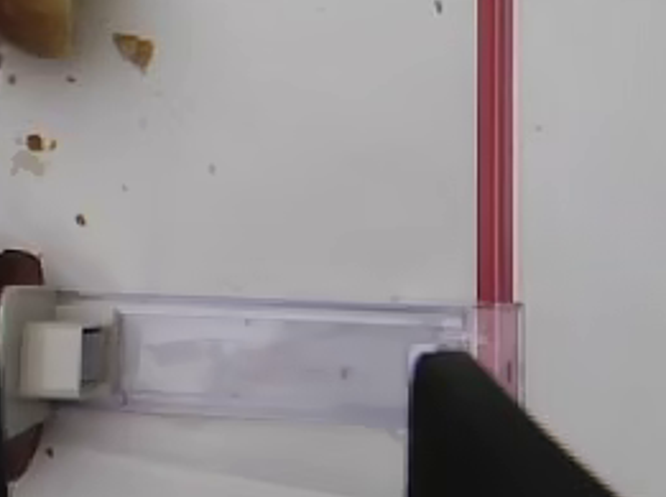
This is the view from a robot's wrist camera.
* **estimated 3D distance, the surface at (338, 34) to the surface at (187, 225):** 7 cm
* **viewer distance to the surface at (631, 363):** 37 cm
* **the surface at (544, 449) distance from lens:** 10 cm
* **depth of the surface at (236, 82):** 37 cm
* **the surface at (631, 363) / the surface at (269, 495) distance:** 11 cm
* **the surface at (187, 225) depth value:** 37 cm
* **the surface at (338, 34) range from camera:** 37 cm
